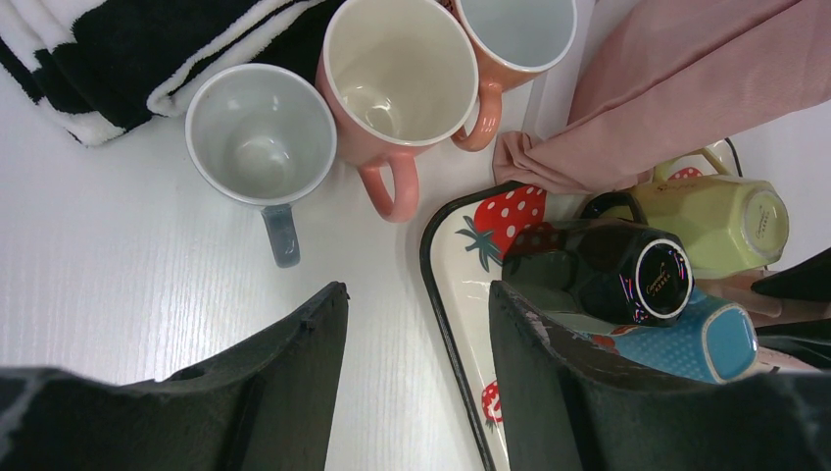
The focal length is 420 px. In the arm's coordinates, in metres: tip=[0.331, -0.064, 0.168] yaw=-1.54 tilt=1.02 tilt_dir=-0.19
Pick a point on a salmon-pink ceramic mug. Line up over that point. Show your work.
Salmon-pink ceramic mug: at (396, 82)
Spot straight below the gripper: (345, 285)
Error right in the image ≈ 0.027 m
Error up in the image ≈ 0.135 m
Image right, in the arm's axes = (cos(yaw), sin(yaw)) = (cos(-1.54), sin(-1.54)) = (0.031, -1.000)
Image up, in the arm's axes = (-sin(yaw), cos(yaw)) = (1.000, 0.031)
Move = error right · image right + error up · image up = 0.027 · (0.031, -1.000) + 0.135 · (1.000, 0.031) = (0.136, -0.023) m
Goal = tip + move = (0.331, -0.064) + (0.136, -0.023) = (0.467, -0.087) m
Distance to move = √(0.136² + (-0.023)²) = 0.138 m
Lined up before the move (within 0.02 m)? 0.138 ≥ 0.02, so no
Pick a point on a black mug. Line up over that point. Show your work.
Black mug: at (610, 260)
Spot straight below the gripper: (345, 285)
Error right in the image ≈ 0.137 m
Error up in the image ≈ 0.014 m
Image right, in the arm's axes = (cos(yaw), sin(yaw)) = (cos(-1.54), sin(-1.54)) = (0.031, -1.000)
Image up, in the arm's axes = (-sin(yaw), cos(yaw)) = (1.000, 0.031)
Move = error right · image right + error up · image up = 0.137 · (0.031, -1.000) + 0.014 · (1.000, 0.031) = (0.018, -0.137) m
Goal = tip + move = (0.331, -0.064) + (0.018, -0.137) = (0.349, -0.201) m
Distance to move = √(0.018² + (-0.137)²) = 0.138 m
Lined up before the move (within 0.02 m)? 0.138 ≥ 0.02, so no
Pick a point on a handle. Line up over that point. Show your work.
Handle: at (471, 142)
Spot straight below the gripper: (345, 285)
Error right in the image ≈ 0.065 m
Error up in the image ≈ 0.086 m
Image right, in the arm's axes = (cos(yaw), sin(yaw)) = (cos(-1.54), sin(-1.54)) = (0.031, -1.000)
Image up, in the arm's axes = (-sin(yaw), cos(yaw)) = (1.000, 0.031)
Move = error right · image right + error up · image up = 0.065 · (0.031, -1.000) + 0.086 · (1.000, 0.031) = (0.088, -0.062) m
Goal = tip + move = (0.331, -0.064) + (0.088, -0.062) = (0.419, -0.126) m
Distance to move = √(0.088² + (-0.062)²) = 0.108 m
Lined up before the move (within 0.02 m)? 0.108 ≥ 0.02, so no
